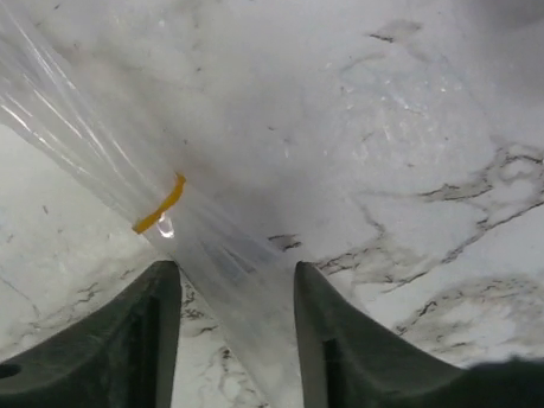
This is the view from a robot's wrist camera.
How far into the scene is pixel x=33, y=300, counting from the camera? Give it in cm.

17 centimetres.

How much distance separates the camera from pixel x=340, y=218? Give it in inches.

6 inches.

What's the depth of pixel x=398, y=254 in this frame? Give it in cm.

17 centimetres.

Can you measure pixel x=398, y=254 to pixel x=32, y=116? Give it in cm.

12 centimetres.

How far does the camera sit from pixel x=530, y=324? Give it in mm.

176 millimetres.

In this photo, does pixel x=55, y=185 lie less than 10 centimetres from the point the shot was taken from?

No.

